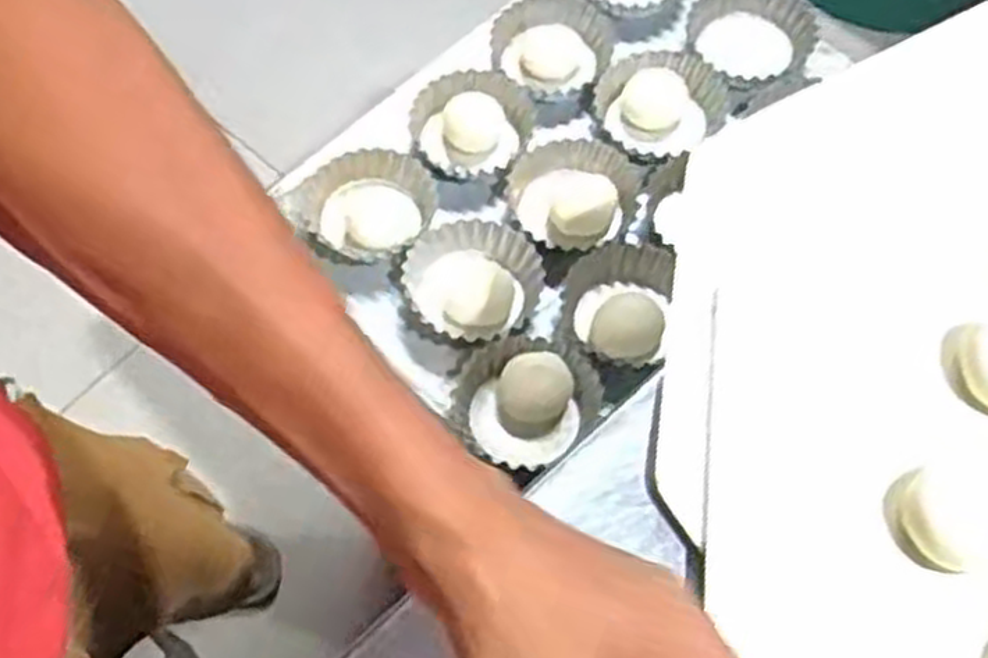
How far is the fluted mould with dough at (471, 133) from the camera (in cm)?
78.5
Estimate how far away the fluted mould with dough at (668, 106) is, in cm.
78.1
